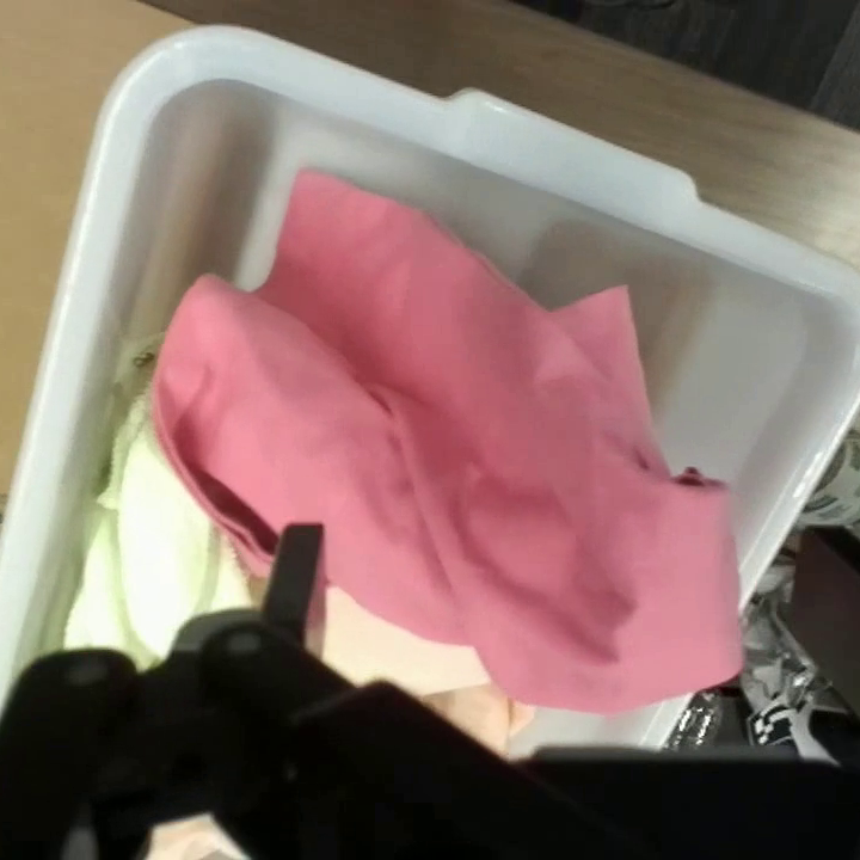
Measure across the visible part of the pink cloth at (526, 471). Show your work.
True span ≈ 19.1 cm
Edge pixels: (182, 299), (736, 576)
Apparent span = √((736 - 182)² + (576 - 299)²) = 619 px
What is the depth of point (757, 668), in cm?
77.1
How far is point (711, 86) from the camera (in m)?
0.613
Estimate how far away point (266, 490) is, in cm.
29.4
